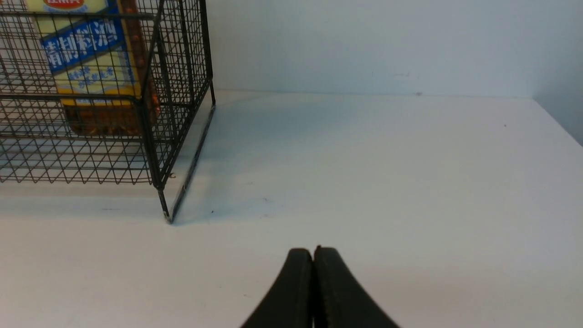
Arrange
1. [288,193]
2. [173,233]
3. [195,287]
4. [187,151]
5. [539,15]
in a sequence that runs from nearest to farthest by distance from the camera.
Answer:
[195,287]
[173,233]
[288,193]
[187,151]
[539,15]

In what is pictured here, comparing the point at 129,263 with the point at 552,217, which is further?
the point at 552,217

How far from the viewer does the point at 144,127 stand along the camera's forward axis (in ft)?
1.060

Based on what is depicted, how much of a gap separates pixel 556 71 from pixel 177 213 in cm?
53.3

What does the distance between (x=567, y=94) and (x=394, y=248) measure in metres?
0.421

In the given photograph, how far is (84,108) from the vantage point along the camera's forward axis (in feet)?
1.270

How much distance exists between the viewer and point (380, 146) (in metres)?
0.484

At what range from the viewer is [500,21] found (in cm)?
53.3

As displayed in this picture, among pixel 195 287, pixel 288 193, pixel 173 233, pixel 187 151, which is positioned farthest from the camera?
pixel 187 151

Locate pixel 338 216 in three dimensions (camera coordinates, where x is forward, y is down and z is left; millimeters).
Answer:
(386, 42, -35)

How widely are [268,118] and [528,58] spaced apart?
361 millimetres

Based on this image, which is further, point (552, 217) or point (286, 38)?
point (286, 38)

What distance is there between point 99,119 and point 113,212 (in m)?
0.095

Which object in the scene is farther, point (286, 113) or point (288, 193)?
point (286, 113)

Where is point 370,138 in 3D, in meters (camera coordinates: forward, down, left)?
(0.500, -0.040, -0.086)

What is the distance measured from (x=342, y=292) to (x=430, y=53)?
0.536 m

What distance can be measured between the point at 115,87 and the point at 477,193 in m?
0.365

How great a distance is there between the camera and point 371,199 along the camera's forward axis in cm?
40.6

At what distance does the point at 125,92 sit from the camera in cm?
39.2

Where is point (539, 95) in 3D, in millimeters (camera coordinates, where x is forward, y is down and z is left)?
(594, -108, -341)

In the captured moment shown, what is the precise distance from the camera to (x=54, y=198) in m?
0.396

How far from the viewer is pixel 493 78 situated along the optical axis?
1.904 feet

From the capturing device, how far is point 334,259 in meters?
0.105
